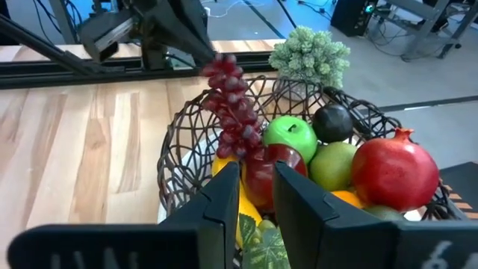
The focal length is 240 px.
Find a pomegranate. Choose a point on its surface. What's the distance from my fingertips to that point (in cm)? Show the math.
Where the fingertips would meet: pixel (260, 174), depth ≈ 10.9 cm
Pomegranate: pixel (396, 174), depth ≈ 24.1 cm
Forward = object depth − fingertip depth = 24.1 − 10.9 = 13.2 cm
Right of the fingertips ≈ 14.8 cm
Down from the fingertips ≈ 2.3 cm
Straight-line distance = √(forward² + right² + down²) = √(13.2² + 14.8² + 2.3²) = 20.0 cm
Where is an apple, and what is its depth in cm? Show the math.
Position in the image: (259, 161)
Opposite edges: (247, 197), (292, 148)
Apparent size = √((292 − 247)² + (197 − 148)²) = 67 px
Actual size ≈ 7.6 cm
Depth = focal length × actual size / apparent size = 240 × 7.6 / 67 = 27.2 cm
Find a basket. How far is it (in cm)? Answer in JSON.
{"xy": [188, 172], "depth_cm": 32.7}
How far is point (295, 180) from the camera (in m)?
0.084
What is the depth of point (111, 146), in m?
0.389
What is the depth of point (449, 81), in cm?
243.7
